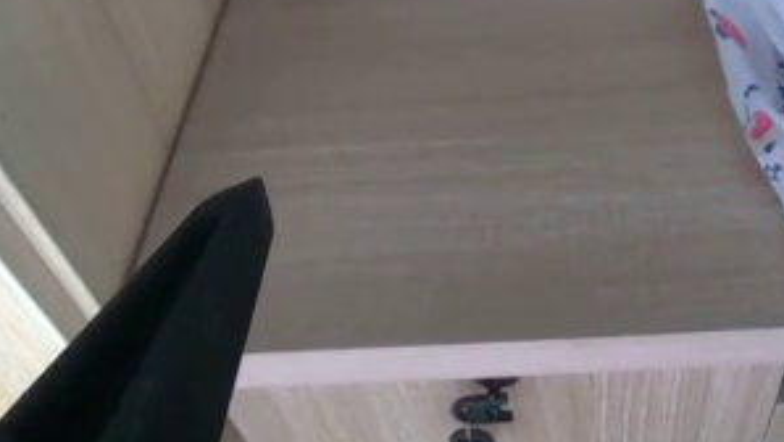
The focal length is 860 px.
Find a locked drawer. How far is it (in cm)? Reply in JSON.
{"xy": [680, 409], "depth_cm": 44.6}
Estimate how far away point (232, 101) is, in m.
0.48
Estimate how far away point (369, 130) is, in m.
0.46
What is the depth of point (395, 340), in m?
0.38
